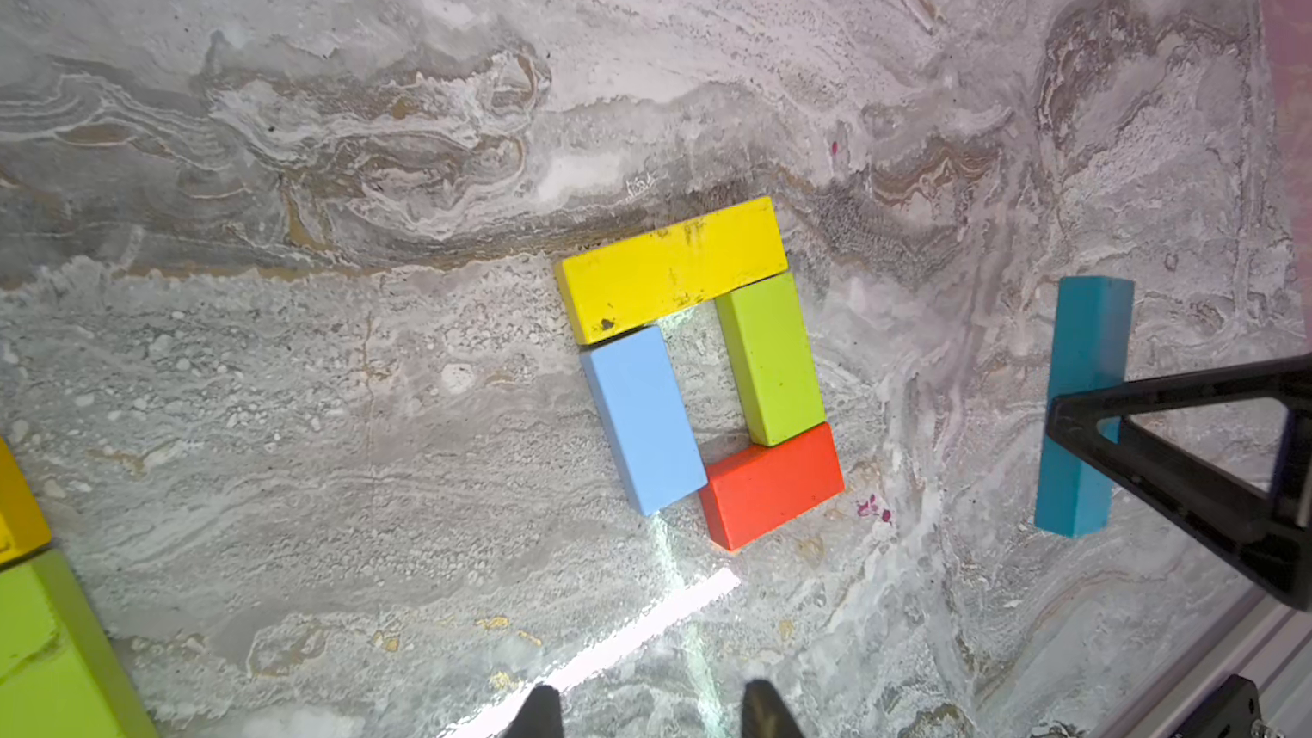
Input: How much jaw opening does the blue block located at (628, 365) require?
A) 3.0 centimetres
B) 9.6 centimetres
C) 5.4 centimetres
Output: A
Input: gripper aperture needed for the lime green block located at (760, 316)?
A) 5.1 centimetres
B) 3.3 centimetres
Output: B
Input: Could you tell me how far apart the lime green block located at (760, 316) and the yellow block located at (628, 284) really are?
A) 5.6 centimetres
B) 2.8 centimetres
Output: A
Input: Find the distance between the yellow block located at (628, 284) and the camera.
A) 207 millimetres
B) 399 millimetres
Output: A
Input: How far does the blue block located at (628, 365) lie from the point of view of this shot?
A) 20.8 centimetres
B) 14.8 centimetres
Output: A
